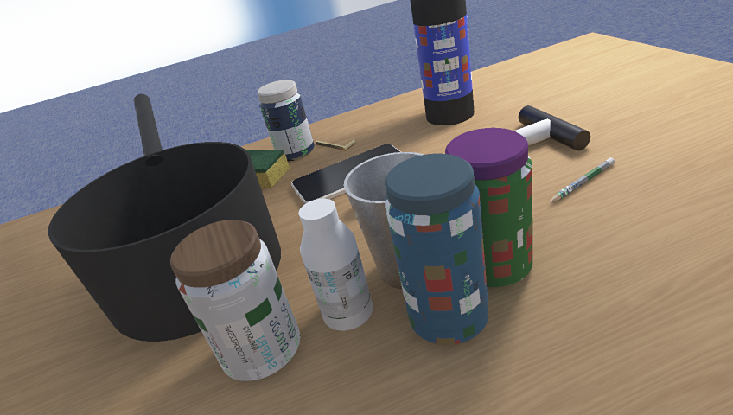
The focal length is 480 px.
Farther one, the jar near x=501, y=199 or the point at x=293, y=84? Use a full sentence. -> Comparing how far the jar near x=501, y=199 and the point at x=293, y=84 are from the camera, the farther is the point at x=293, y=84.
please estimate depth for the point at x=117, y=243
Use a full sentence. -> In this image, the depth of the point at x=117, y=243 is roughly 21.9 inches.
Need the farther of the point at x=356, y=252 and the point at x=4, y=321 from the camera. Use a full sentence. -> Of the point at x=356, y=252 and the point at x=4, y=321, the more remote from the camera is the point at x=4, y=321.
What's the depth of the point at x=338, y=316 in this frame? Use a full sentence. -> The depth of the point at x=338, y=316 is 16.5 inches.
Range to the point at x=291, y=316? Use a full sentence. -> Measured from the camera, the point at x=291, y=316 is 16.1 inches away.
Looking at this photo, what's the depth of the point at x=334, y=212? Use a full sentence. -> The point at x=334, y=212 sits 15.0 inches from the camera.
